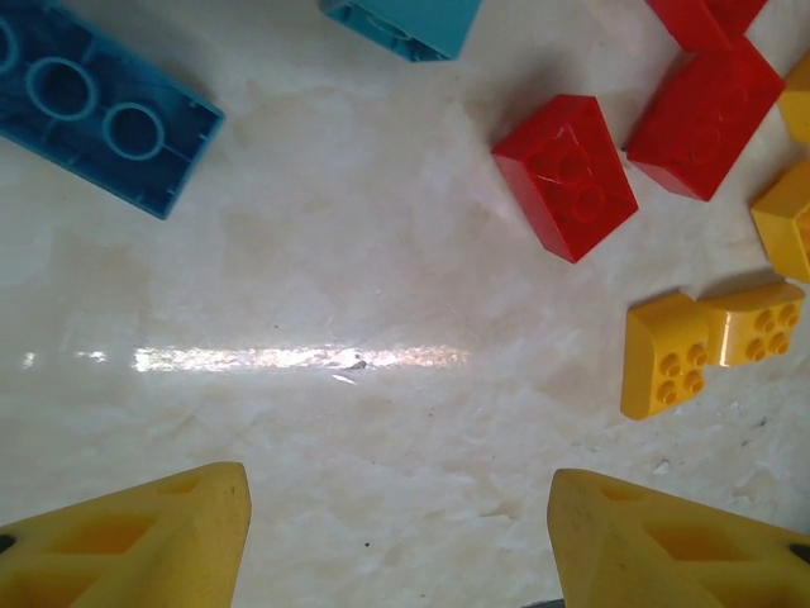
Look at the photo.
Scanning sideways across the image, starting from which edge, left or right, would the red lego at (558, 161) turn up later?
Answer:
left
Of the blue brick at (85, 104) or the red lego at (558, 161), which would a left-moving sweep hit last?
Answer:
the blue brick
